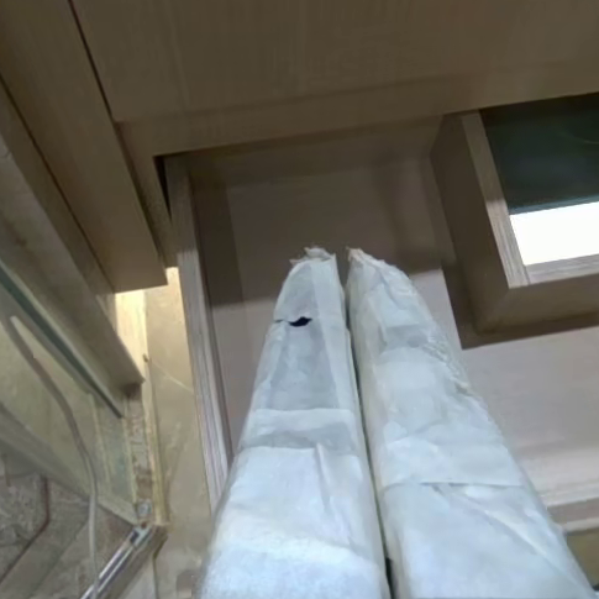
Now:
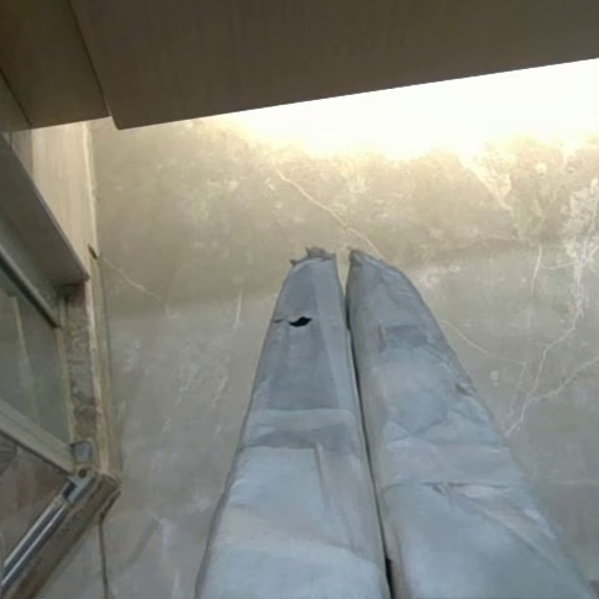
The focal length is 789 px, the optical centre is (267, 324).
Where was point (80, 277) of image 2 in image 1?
[138, 380]
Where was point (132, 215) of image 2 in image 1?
[172, 326]
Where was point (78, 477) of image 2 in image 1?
[140, 528]
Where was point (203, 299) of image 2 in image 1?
hidden
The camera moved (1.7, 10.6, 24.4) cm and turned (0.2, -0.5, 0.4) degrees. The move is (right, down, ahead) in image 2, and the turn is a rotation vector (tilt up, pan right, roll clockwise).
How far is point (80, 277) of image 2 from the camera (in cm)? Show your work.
Match in image 1: (138, 380)
Lens distortion: small
With the camera's turn undone = (138, 380) rotated by (-0.2, 0.5, -0.4) degrees = (145, 384)
Parallax in y = 384 − 277 = 107 px
Pixels from centre = 384 − 324 = 60 px
Depth = (focal length × move down − pixels from centre × move ahead) / parallax = (789 × 10.6 − 60 × 24.4) / 107 = (8363.4 − 1464) / 107 = 6899.4 / 107 = 64.5 cm
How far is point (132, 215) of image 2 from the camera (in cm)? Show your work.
Match in image 1: (172, 326)
Lens distortion: small
With the camera's turn undone = (172, 326) rotated by (-0.2, 0.5, -0.4) degrees = (179, 329)
Parallax in y = 329 − 215 = 114 px
Pixels from centre = 329 − 324 = 5 px
Depth = (focal length × move down − pixels from centre × move ahead) / parallax = (789 × 10.6 − 5 × 24.4) / 114 = (8363.4 − 122) / 114 = 8241.4 / 114 = 72.3 cm
